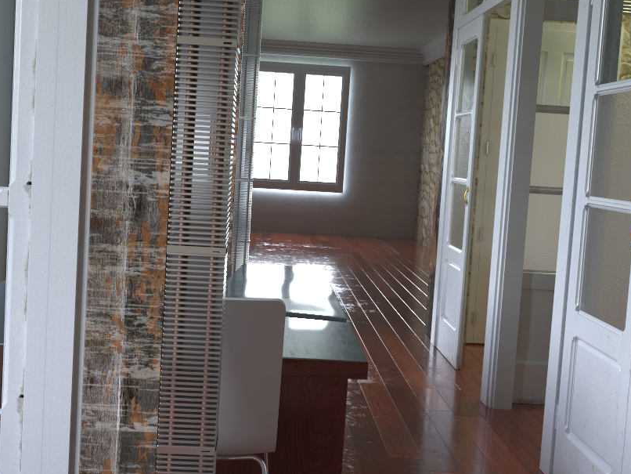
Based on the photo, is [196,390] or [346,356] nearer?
[196,390]

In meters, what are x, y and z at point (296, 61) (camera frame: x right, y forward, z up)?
(-0.30, 10.79, 2.77)

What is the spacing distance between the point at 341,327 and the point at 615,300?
98 centimetres

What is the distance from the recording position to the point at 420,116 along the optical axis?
1105 centimetres

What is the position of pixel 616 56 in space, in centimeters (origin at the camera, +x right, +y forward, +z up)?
(111, 257, 67)

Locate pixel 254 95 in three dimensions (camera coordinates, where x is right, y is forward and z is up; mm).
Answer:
(-390, 4349, 895)

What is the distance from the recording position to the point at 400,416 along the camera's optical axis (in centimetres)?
355

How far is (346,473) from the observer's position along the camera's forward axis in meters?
2.89

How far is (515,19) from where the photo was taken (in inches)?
140

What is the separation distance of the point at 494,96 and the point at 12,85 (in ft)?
13.1

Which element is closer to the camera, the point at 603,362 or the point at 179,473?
the point at 179,473

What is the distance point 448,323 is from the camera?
4612mm

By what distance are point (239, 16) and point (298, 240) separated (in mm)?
8818

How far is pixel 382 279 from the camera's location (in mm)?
7418

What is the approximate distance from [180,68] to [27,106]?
0.31 m

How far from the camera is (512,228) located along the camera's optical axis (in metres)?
3.64

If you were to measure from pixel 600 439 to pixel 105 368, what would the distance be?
1956 millimetres

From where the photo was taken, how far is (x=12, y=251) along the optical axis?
53.2 inches

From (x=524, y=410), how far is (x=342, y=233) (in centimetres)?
753

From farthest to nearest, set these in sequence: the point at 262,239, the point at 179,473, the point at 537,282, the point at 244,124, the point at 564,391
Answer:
the point at 262,239
the point at 244,124
the point at 537,282
the point at 564,391
the point at 179,473

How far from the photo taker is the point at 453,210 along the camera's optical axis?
4.64 meters

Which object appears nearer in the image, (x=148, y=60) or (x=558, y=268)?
(x=148, y=60)

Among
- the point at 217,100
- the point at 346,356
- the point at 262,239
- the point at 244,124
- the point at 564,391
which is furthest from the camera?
the point at 262,239
